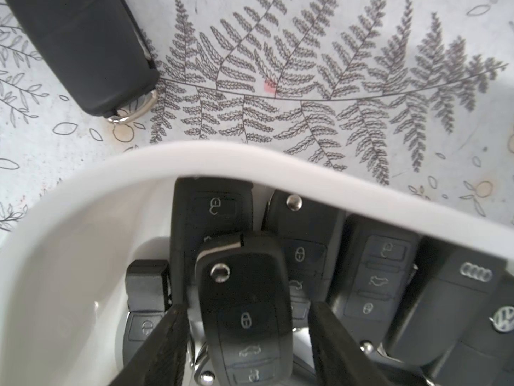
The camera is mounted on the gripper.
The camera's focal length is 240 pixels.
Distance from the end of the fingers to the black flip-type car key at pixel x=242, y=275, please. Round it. It measures 2 cm.
